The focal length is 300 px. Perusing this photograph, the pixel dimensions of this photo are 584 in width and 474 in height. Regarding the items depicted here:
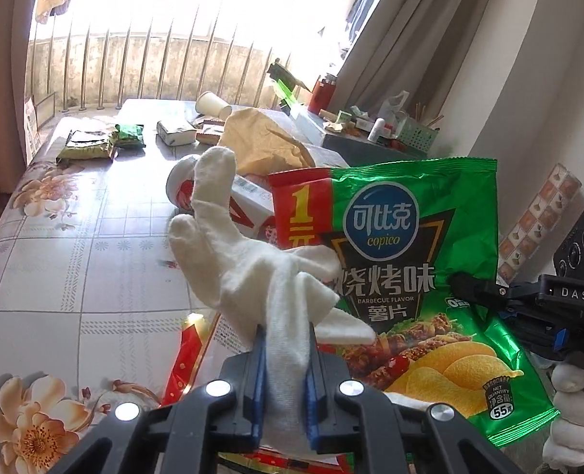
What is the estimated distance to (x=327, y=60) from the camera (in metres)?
1.606

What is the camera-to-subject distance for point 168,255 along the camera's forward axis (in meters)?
0.276

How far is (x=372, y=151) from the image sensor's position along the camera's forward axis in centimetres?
109.8

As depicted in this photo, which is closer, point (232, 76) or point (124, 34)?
point (124, 34)

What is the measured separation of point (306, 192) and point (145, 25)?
6.781ft

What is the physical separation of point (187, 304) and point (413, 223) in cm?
19.2

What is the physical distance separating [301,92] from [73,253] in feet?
5.122

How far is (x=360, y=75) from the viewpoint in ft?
3.921

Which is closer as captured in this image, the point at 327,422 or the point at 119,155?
the point at 327,422

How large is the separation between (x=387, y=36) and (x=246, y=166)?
1.135m

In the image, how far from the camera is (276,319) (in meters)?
0.103

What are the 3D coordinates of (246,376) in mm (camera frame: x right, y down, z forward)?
(-14, 41, 81)

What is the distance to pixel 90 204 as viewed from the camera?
294 mm

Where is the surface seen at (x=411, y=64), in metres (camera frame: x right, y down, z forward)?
(0.556, -0.821, 1.142)

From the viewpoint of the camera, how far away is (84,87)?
1.508 metres

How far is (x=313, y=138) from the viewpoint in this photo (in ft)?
3.485

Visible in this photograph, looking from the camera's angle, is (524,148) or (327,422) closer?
(327,422)

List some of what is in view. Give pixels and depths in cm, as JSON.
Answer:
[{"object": "chip bag", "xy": [405, 262], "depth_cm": 19.2}]
